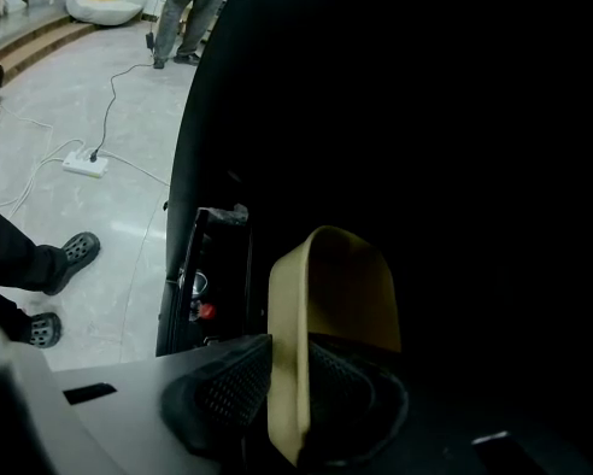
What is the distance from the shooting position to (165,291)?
0.58 meters

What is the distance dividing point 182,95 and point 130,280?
1.30 metres

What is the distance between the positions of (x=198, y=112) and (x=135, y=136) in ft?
3.60

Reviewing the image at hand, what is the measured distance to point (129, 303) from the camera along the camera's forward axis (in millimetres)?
503

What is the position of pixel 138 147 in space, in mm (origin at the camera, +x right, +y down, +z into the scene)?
(-814, -475, 703)

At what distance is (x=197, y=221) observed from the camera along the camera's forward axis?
7.66 inches

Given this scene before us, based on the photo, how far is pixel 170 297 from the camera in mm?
560

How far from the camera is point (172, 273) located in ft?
1.66

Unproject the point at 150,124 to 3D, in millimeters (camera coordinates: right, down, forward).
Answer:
(-840, -665, 781)

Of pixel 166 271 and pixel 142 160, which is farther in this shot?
pixel 142 160

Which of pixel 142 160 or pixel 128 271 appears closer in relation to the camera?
pixel 128 271

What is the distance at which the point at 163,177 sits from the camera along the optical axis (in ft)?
2.45

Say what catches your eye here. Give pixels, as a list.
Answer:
- beige container (340,287)

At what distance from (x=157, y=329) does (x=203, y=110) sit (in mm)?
765

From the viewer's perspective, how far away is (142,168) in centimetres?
69.3

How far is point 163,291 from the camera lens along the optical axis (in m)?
0.60

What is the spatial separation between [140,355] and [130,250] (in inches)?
16.00
